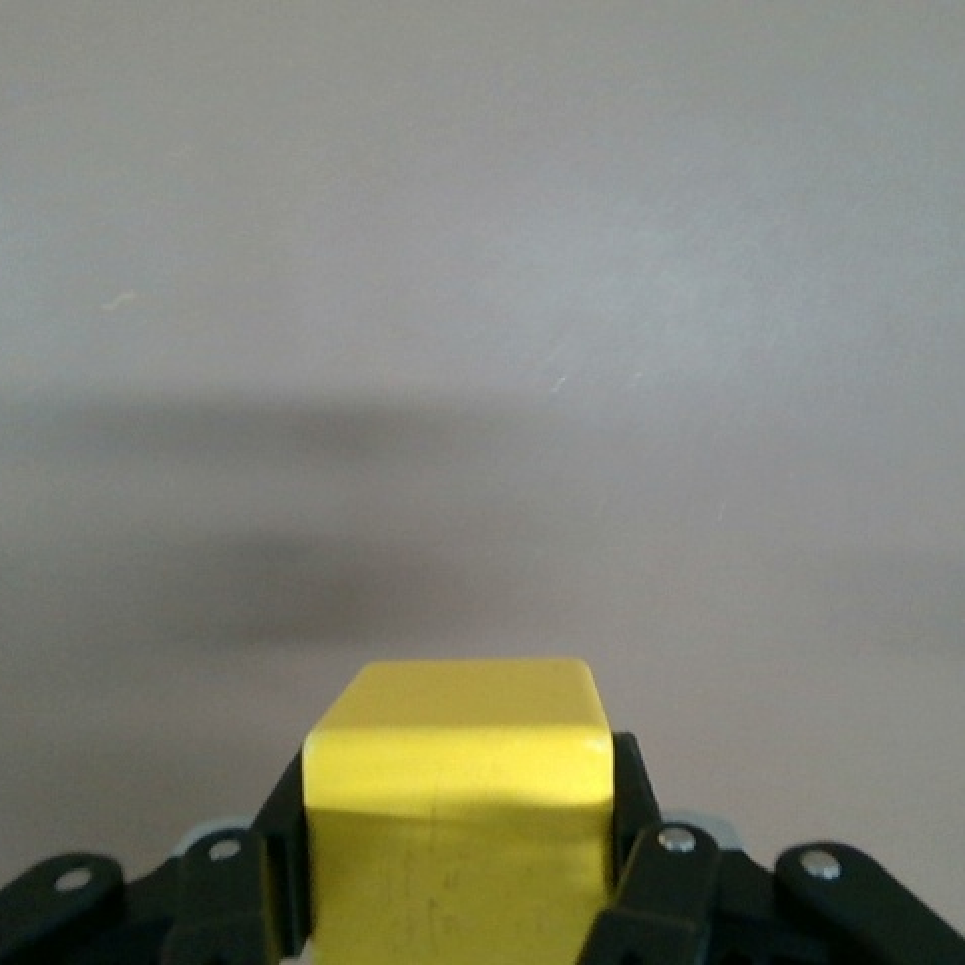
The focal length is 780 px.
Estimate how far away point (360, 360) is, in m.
0.382
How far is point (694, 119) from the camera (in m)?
0.366
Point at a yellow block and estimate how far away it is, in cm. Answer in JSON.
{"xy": [461, 775], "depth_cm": 12.7}
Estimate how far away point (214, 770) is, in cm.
41.6
